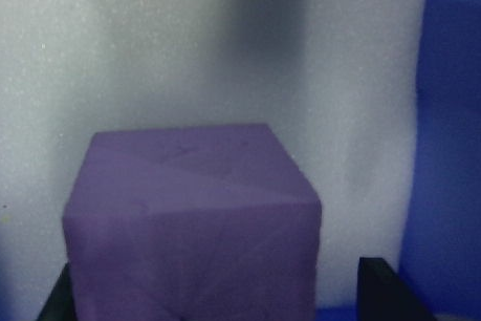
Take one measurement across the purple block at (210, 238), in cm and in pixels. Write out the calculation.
Physical size ≈ 5.9 cm
Endpoints: (65, 238), (319, 238)
Size in the image = 319 − 65 = 254 px
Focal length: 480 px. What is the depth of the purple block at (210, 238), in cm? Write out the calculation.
Distance = focal length × physical size / size in the image = 480 × 5.9 / 254 = 11.1 cm
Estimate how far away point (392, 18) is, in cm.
16.0
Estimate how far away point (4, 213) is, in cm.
17.3
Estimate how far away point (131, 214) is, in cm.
10.8
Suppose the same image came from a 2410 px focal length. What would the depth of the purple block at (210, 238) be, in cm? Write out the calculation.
Distance = focal length × physical size / size in the image = 2410 × 5.9 / 254 = 56.0 cm
